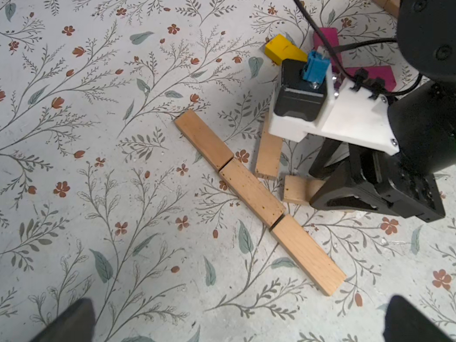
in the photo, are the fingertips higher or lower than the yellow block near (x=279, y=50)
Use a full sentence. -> The fingertips are lower in the photo.
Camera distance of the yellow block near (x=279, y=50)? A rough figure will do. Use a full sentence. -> Looking through the camera, the yellow block near (x=279, y=50) is about 0.37 metres away.
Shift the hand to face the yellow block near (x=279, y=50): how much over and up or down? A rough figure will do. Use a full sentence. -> Pointing the fingers straight at the yellow block near (x=279, y=50) calls for a shift of 0.05 metres right and 0.02 metres up.
